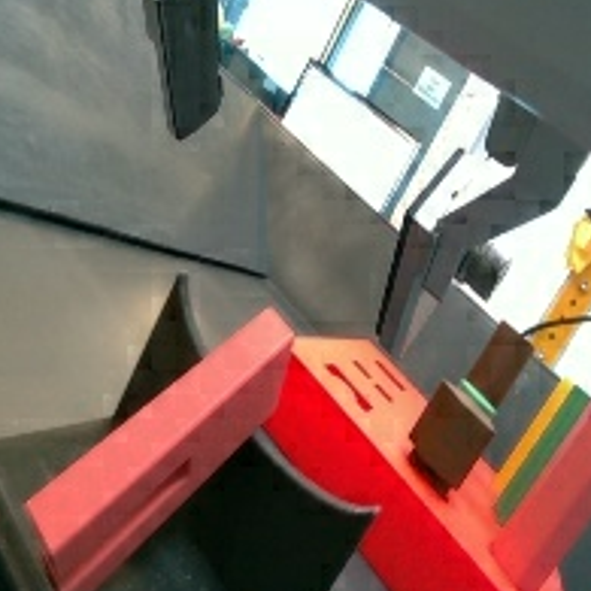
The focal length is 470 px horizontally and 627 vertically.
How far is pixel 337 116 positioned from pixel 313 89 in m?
0.183

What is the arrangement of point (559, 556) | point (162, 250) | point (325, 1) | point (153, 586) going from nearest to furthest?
point (153, 586)
point (559, 556)
point (162, 250)
point (325, 1)

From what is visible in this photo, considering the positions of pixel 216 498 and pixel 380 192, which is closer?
pixel 216 498

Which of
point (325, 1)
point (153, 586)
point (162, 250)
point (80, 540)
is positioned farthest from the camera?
point (325, 1)

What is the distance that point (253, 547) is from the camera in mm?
200

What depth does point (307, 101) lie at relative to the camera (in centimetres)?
242.2

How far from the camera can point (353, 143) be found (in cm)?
229.8

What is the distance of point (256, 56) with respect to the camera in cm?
499.7

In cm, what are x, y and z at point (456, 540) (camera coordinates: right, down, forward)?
(9.9, 11.4, 29.7)

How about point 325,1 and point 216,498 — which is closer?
point 216,498

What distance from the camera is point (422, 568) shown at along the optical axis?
30.3 cm

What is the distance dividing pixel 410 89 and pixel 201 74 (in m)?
4.902

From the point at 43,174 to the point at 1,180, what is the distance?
0.036 m

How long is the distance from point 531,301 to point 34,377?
5.545 feet

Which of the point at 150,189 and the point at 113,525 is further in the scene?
the point at 150,189

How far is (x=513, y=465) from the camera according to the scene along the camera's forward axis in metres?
0.442

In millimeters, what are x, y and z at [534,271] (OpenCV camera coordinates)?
(812, -62, 1658)

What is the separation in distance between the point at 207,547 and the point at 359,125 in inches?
87.69

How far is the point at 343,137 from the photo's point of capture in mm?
2319

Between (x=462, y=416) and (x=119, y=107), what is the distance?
1.167 ft

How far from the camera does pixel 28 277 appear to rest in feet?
0.934

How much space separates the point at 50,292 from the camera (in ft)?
0.948

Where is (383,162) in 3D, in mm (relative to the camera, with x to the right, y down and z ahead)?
(405, -466, 2230)
